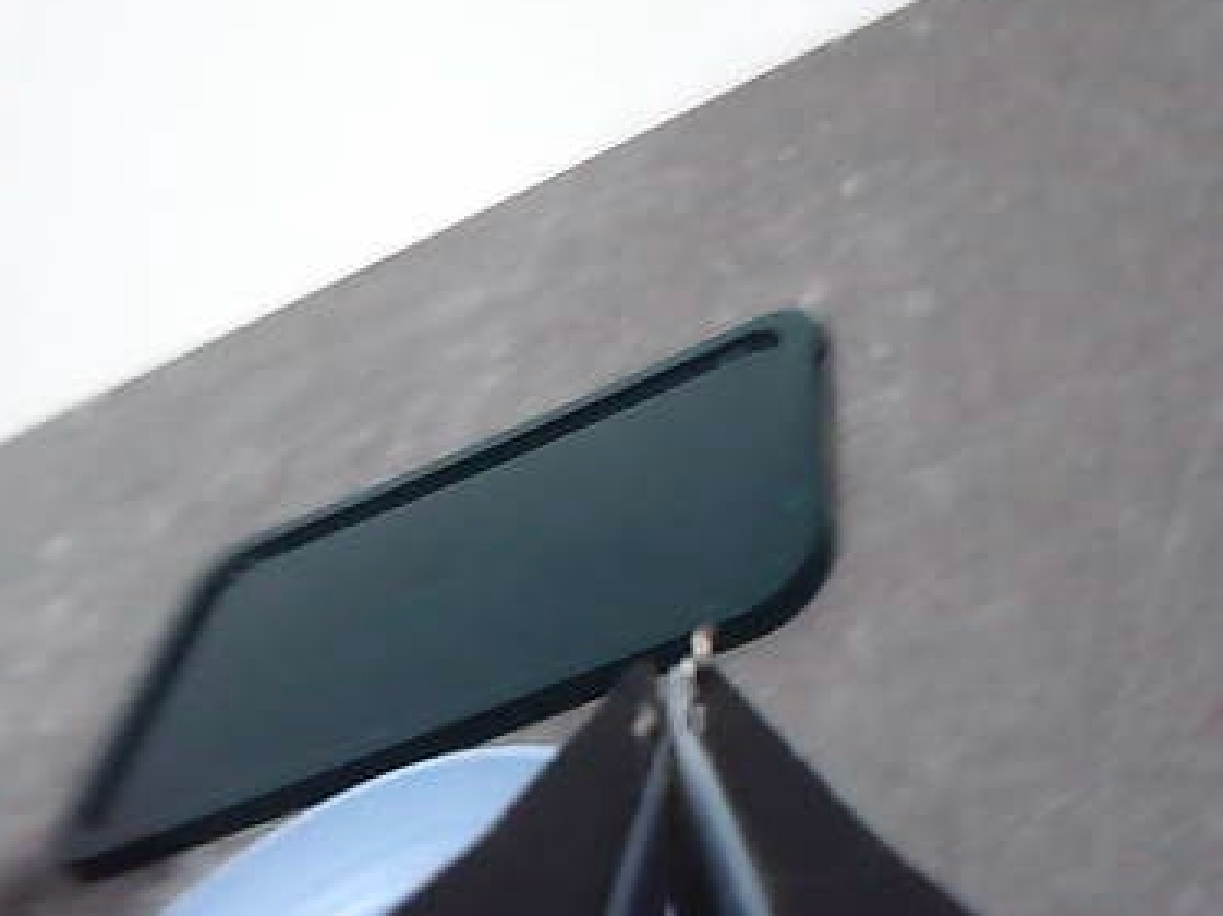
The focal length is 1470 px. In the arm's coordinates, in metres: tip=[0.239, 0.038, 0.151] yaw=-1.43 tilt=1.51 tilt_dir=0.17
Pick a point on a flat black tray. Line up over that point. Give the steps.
Flat black tray: pixel (485, 583)
Going straight down, the gripper lands: below the image
Offset right in the image ≈ -0.127 m
Offset up in the image ≈ 0.301 m
Image right, in the arm's axes = (cos(yaw), sin(yaw)) = (cos(-1.43), sin(-1.43)) = (0.140, -0.990)
Image up, in the arm's axes = (-sin(yaw), cos(yaw)) = (0.990, 0.140)
Move = offset right · image right + offset up · image up = -0.127 · (0.140, -0.990) + 0.301 · (0.990, 0.140) = (0.280, 0.168) m
New position = tip + move = (0.239, 0.038) + (0.280, 0.168) = (0.519, 0.206) m
Distance to move = √(0.280² + 0.168²) = 0.327 m
Lined up already (within 0.02 m)? 0.327 ≥ 0.02, so no
